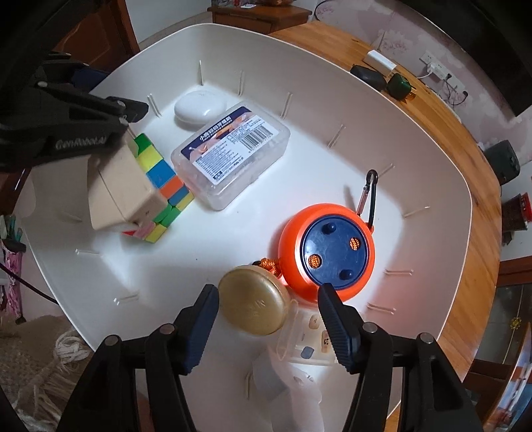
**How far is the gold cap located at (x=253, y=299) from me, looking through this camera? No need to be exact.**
The gold cap located at (x=253, y=299) sits about 12 centimeters away.

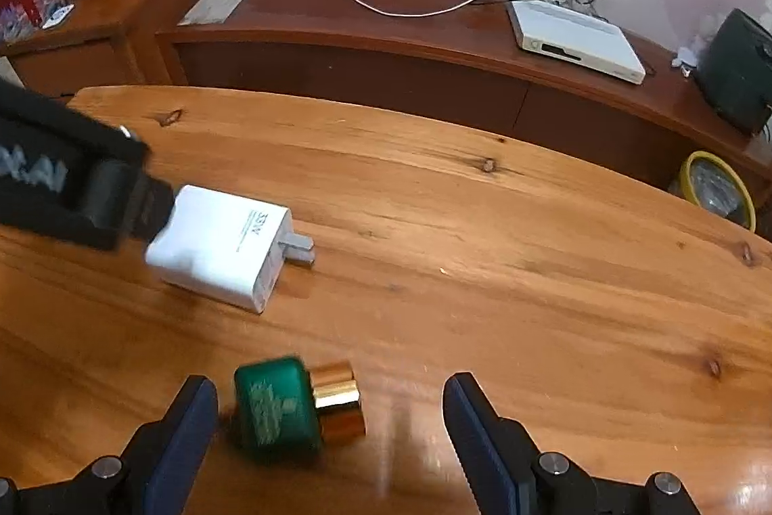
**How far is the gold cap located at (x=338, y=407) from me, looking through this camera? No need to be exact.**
The gold cap located at (x=338, y=407) sits about 14 centimeters away.

